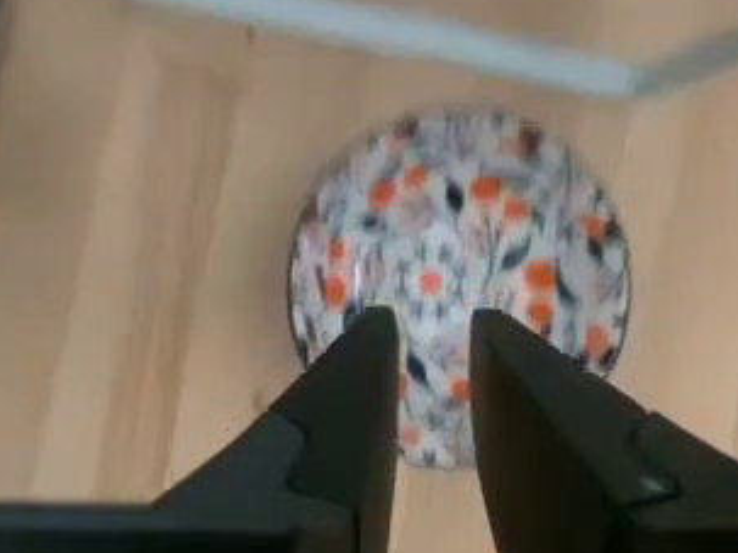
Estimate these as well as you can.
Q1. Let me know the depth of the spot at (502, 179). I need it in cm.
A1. 30.4

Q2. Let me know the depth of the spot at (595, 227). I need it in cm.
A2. 28.7

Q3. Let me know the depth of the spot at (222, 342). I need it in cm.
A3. 31.4

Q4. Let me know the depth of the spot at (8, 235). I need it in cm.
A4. 30.0

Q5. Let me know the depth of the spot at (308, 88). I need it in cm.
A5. 31.8

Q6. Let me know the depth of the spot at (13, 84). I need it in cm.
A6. 29.9

